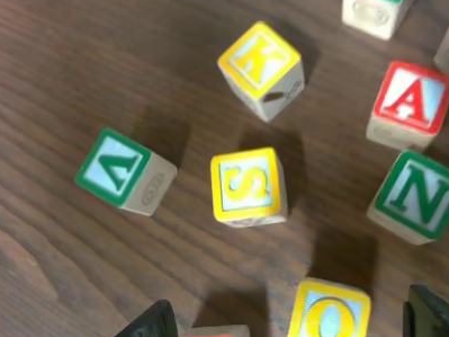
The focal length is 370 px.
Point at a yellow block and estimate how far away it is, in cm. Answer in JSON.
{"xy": [332, 307], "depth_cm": 14.7}
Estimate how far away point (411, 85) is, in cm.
16.1
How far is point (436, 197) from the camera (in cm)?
15.0
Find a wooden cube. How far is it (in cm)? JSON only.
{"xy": [127, 175], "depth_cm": 17.0}
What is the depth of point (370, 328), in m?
0.17
